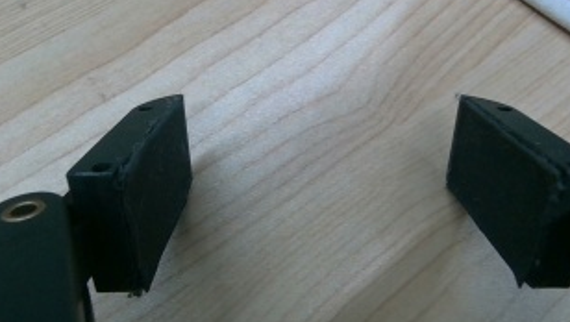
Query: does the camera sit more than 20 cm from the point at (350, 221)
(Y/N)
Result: N.
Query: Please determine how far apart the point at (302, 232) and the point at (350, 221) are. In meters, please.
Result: They're about 0.012 m apart.
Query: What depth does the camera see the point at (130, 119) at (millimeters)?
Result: 83 mm or so.
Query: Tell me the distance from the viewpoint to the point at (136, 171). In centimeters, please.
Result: 7.0 cm or so.
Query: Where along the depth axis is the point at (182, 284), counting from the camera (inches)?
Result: Close to 3.8 in.
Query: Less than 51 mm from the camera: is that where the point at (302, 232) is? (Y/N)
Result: N.
